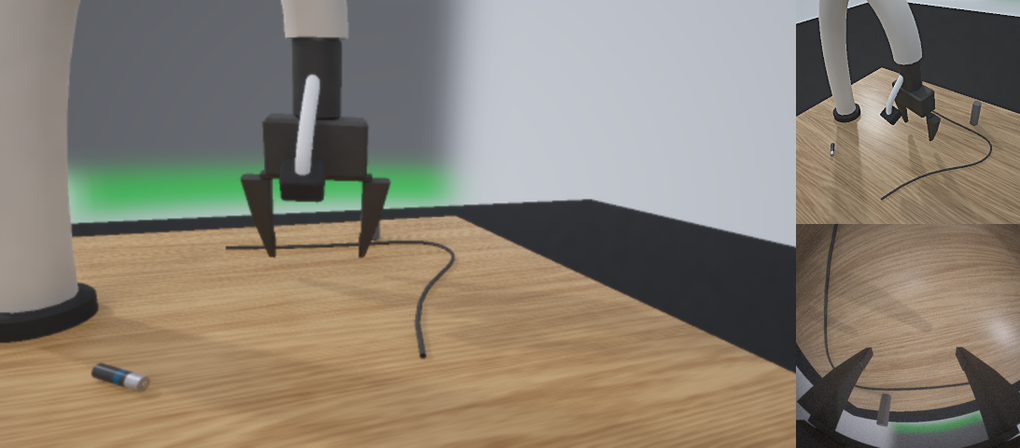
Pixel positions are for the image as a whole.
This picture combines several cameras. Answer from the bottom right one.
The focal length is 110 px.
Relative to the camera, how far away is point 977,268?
0.08 metres

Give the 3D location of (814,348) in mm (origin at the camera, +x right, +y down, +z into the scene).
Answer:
(-207, 27, 168)

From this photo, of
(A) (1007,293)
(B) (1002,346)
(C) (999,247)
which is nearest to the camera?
(C) (999,247)

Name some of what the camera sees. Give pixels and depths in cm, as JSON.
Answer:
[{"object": "cylinder", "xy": [884, 410], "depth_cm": 18.4}]

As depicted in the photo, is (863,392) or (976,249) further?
(863,392)

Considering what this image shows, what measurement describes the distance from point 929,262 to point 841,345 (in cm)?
17.2

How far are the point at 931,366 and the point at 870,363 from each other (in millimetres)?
101

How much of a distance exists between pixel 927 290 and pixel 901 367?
0.12 meters

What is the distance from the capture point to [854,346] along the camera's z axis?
0.494 ft

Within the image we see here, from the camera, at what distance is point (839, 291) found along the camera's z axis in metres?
0.11

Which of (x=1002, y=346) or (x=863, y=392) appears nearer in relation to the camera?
(x=1002, y=346)

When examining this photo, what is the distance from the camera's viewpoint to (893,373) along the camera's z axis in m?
0.17

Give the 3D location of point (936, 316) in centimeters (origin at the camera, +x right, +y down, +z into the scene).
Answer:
(3.3, -2.3, 11.5)

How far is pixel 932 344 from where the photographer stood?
0.14 m

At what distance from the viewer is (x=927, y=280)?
9.6cm

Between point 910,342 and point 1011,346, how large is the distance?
18.8cm

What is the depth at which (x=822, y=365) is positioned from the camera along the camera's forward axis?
19.8cm

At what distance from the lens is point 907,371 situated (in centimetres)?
17.0
